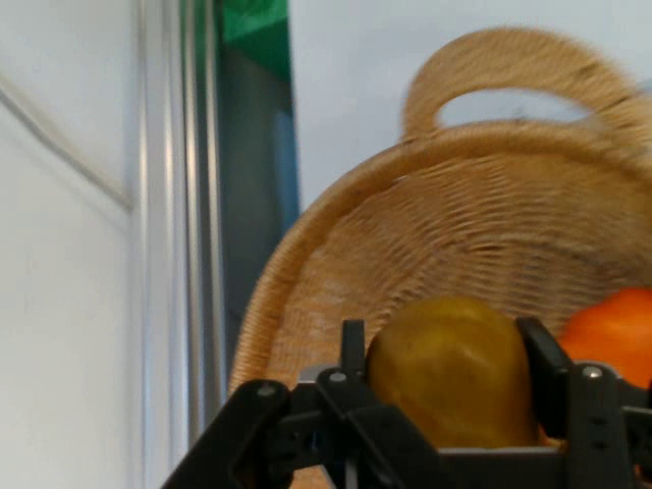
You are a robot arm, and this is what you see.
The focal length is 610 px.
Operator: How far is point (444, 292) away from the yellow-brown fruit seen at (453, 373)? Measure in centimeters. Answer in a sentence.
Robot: Point (444, 292) and the yellow-brown fruit seen at (453, 373) sit about 21.1 centimetres from each other.
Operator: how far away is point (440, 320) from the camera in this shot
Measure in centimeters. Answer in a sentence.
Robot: Point (440, 320) has a depth from the camera of 16.2 centimetres.
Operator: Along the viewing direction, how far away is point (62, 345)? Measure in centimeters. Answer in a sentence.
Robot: The distance between the camera and point (62, 345) comes out to 49.7 centimetres.
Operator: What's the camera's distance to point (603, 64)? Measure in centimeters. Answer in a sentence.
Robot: From the viewpoint of this photo, point (603, 64) is 24.0 centimetres away.
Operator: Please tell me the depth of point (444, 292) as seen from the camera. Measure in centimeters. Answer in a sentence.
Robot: Relative to the camera, point (444, 292) sits at a depth of 35.9 centimetres.
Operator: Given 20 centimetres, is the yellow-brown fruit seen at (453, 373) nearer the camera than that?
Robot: Yes
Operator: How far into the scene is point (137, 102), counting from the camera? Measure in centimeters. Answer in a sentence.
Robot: The distance between the lens and point (137, 102) is 57.7 centimetres.
